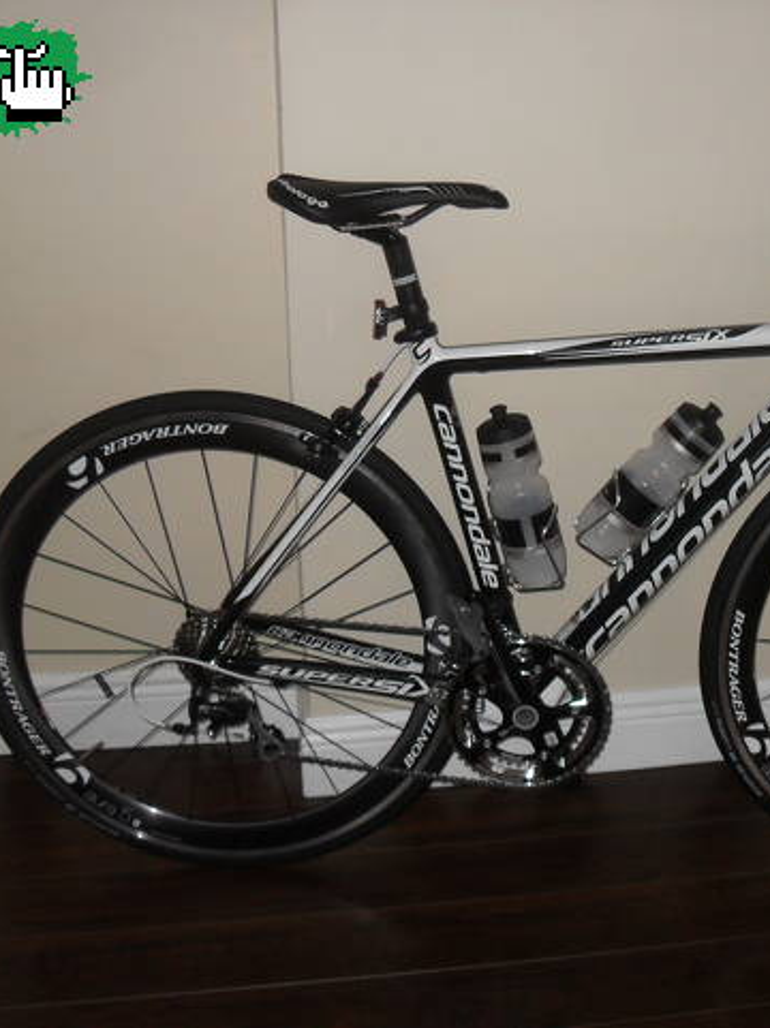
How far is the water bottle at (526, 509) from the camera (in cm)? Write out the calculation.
Opposite edges: (494, 405), (546, 592)
Actual size ≈ 24.8 cm
Apparent size = sqrt((546 - 494)^2 + (592 - 405)^2) = 194 px
Focal length ≈ 1380 px
Depth = focal length * actual size / apparent size = 1380 * 24.8 / 194 = 176.4 cm
